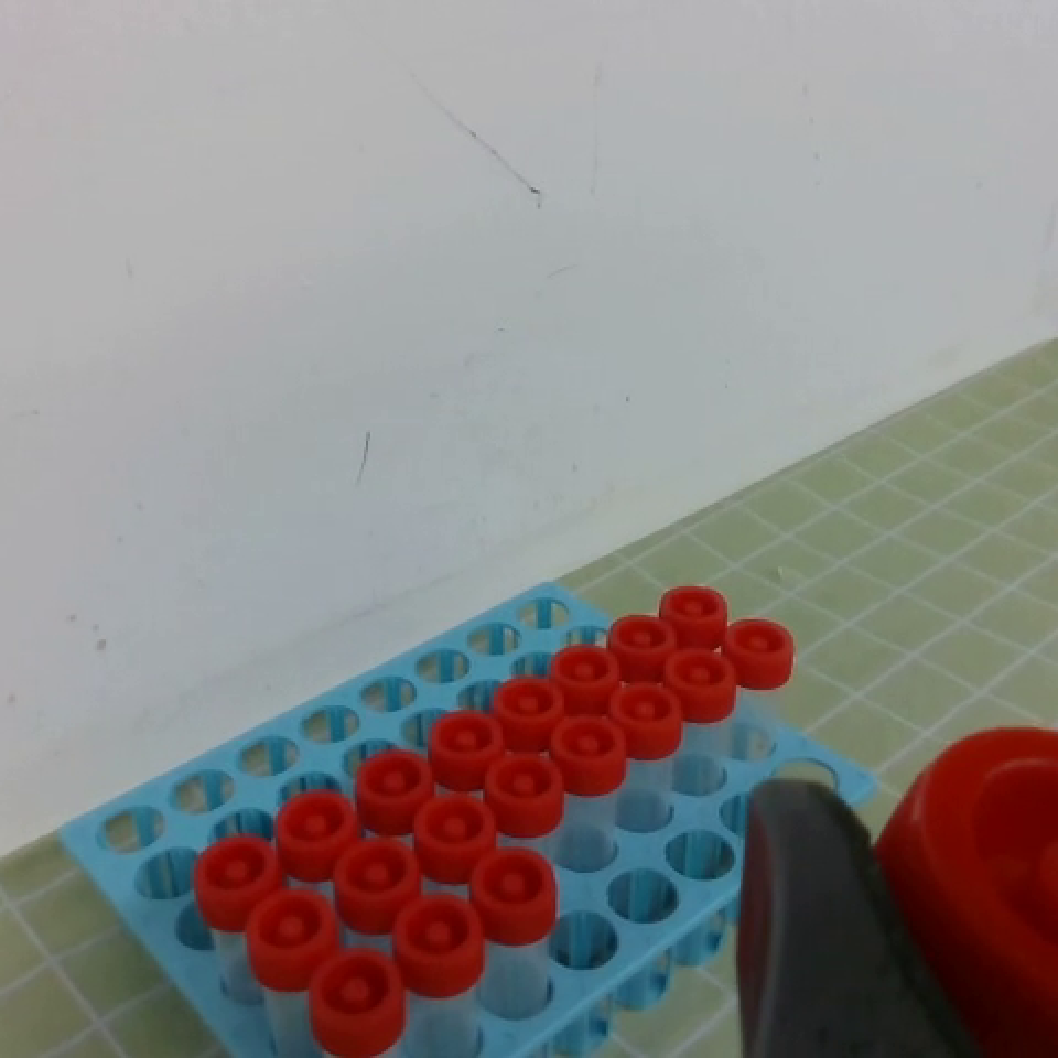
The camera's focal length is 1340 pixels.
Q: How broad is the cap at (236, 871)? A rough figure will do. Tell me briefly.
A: About 3 cm.
